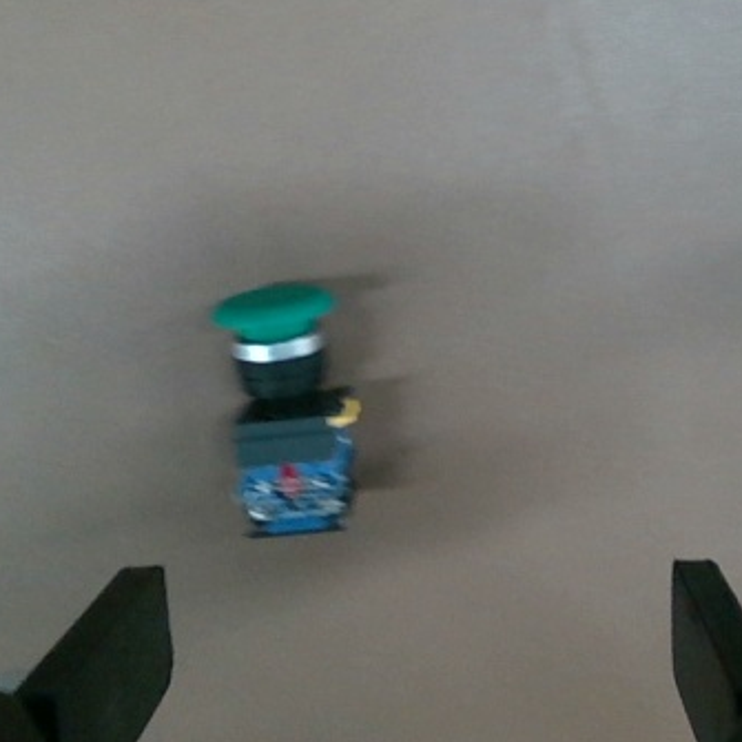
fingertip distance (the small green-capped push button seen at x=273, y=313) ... 4.8 inches.
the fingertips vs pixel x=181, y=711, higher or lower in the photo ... Higher.
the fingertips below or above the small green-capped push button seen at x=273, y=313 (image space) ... Below.
